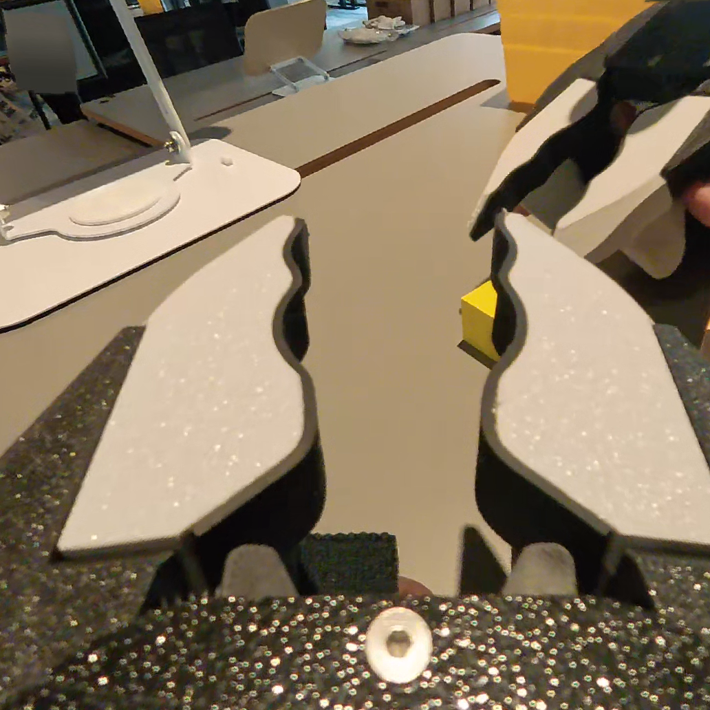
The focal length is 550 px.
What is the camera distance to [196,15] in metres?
2.213

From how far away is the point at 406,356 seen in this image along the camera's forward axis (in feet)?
0.839

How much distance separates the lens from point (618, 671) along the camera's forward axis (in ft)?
0.170

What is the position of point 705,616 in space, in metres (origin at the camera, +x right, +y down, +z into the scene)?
(0.036, 0.026, 0.058)

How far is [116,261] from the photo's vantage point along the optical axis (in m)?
0.349

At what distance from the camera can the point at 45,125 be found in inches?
123.98

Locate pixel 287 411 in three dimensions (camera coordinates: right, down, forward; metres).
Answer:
(-0.009, 0.007, 0.081)

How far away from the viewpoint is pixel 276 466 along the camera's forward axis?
0.074 m

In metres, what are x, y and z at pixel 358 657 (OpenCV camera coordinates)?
(0.001, 0.026, 0.054)

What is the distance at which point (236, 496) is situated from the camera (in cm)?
7.2

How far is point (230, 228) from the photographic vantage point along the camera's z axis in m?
0.367

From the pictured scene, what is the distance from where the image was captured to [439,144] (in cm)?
42.2
